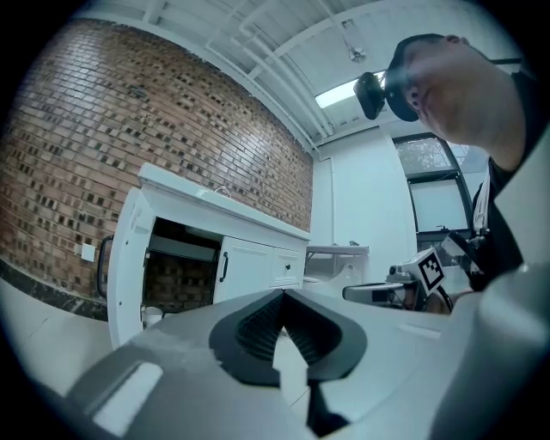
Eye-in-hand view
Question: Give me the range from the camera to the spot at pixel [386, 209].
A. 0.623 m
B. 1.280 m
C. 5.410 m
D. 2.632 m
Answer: B. 1.280 m

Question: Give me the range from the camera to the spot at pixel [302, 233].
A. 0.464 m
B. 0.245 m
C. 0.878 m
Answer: C. 0.878 m

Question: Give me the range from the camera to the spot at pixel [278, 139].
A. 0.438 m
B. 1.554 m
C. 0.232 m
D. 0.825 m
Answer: B. 1.554 m

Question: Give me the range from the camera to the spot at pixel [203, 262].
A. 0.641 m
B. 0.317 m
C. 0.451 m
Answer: C. 0.451 m

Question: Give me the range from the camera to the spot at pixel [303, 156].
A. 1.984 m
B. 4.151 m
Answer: A. 1.984 m

